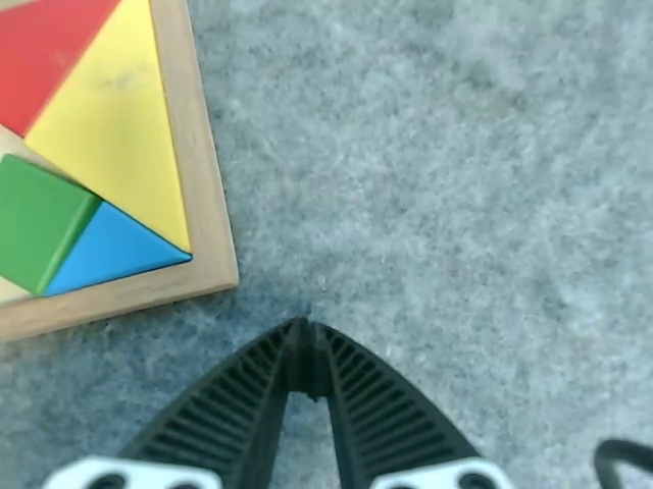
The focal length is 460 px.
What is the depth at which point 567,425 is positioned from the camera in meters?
0.122

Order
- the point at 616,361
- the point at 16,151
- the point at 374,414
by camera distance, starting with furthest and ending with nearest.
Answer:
the point at 16,151 → the point at 616,361 → the point at 374,414

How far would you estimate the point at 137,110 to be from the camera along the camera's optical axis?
141 millimetres

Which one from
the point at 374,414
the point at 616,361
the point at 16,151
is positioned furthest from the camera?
the point at 16,151

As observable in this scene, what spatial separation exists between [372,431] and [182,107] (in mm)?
109

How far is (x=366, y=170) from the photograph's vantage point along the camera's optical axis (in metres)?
0.139

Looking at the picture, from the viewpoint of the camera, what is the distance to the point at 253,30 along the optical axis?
0.150 metres

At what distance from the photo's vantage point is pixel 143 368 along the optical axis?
0.140 meters

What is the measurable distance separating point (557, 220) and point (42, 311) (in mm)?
152

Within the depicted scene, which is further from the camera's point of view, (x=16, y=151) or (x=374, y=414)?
(x=16, y=151)

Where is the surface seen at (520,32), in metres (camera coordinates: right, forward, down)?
(0.055, 0.138, -0.064)

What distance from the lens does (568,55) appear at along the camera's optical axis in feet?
0.443

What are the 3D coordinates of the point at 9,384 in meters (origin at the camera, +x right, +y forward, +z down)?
(-0.104, 0.145, 0.044)

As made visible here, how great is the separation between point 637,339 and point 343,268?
8.1 centimetres

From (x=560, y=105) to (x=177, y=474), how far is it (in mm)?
133

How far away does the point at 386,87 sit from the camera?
14.1cm

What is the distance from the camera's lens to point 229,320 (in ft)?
0.454

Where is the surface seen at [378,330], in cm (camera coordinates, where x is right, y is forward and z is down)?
(1.1, 13.2, 2.5)

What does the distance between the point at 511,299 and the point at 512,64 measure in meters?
0.069

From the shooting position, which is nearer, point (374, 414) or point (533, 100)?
point (374, 414)

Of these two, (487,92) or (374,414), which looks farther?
(487,92)

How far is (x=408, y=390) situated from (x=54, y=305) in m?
0.108

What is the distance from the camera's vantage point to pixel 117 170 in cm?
13.9
